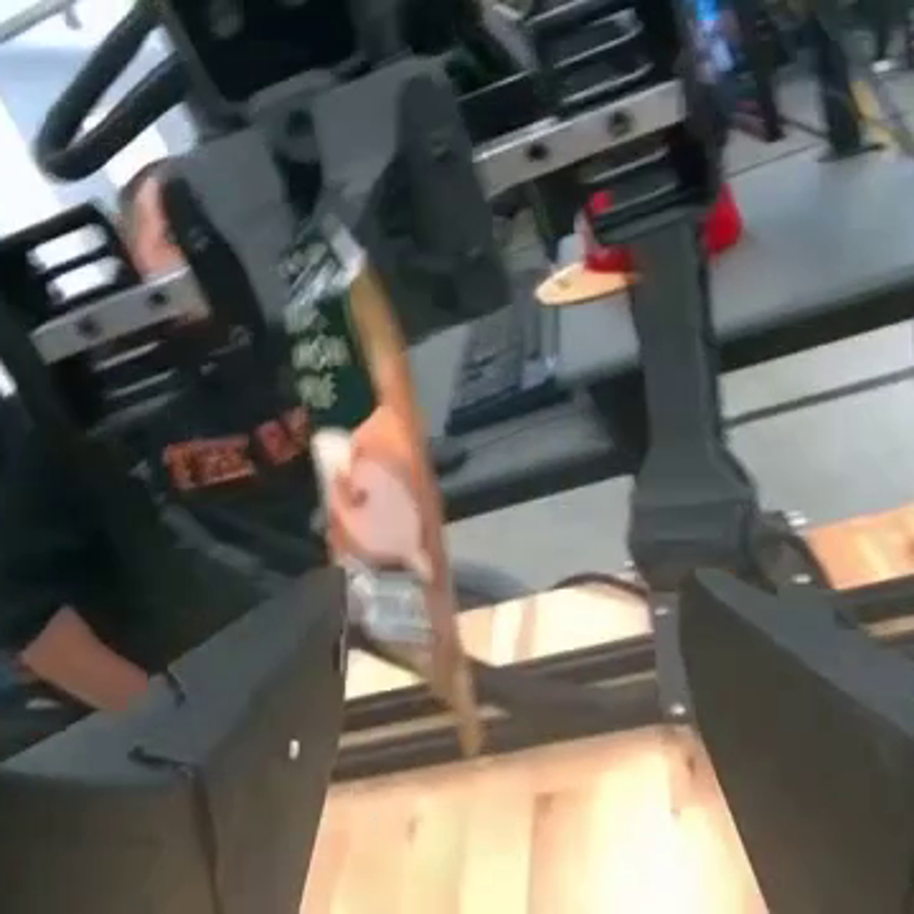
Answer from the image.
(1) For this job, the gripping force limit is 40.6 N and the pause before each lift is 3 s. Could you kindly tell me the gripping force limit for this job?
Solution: 40.6 N
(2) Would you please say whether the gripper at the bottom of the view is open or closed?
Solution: The gripper is open, with a wide gap between its two jaws.
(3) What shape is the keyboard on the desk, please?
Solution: Roughly rectangular
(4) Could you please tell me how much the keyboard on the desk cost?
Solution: I'm sorry, but the keyboard's price can't be told from a photo.
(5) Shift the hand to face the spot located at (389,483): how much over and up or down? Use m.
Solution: 0.019 meters left and 0.006 meters up
